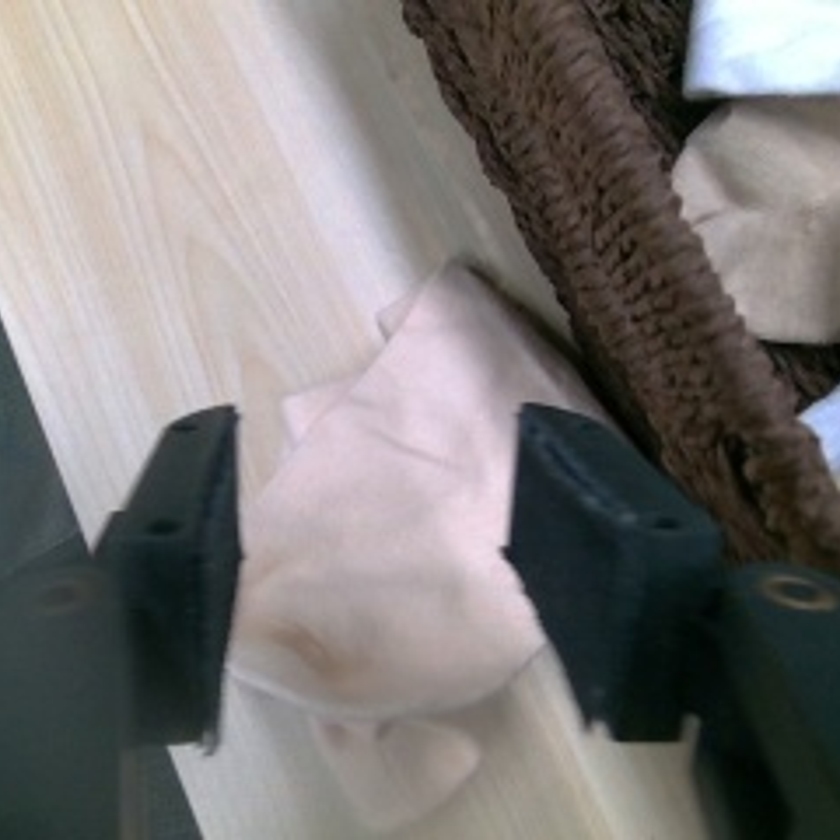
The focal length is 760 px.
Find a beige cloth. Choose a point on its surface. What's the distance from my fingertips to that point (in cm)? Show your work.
Where the fingertips would meet: at (370, 463), depth ≈ 11.2 cm
Beige cloth: at (386, 624), depth ≈ 18.9 cm
Ahead = object depth - fingertip depth = 18.9 - 11.2 = 7.7 cm
Right of the fingertips ≈ 1.0 cm
Down from the fingertips ≈ 4.5 cm
Total distance = √(ahead² + right² + down²) = √(7.7² + 1.0² + 4.5²) = 9.0 cm
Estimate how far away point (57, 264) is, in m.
0.252
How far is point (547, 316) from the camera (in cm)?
21.6
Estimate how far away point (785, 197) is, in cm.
19.4
